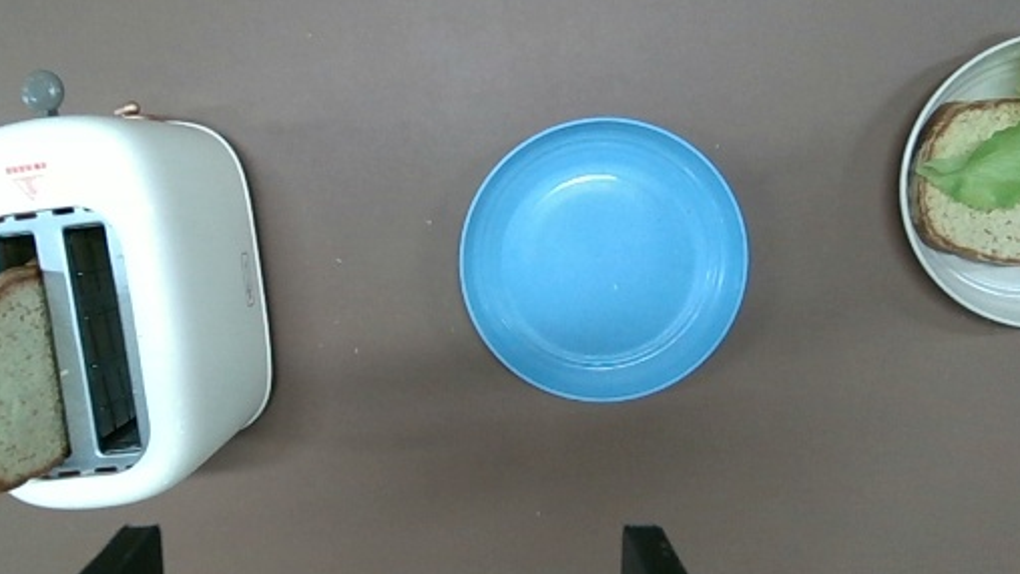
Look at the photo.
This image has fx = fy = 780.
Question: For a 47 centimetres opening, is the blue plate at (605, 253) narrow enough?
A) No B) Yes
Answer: B

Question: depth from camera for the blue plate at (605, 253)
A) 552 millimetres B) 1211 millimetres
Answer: A

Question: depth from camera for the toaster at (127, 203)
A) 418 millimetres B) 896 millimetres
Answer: A

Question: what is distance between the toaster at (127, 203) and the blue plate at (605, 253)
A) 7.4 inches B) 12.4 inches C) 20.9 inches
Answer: B

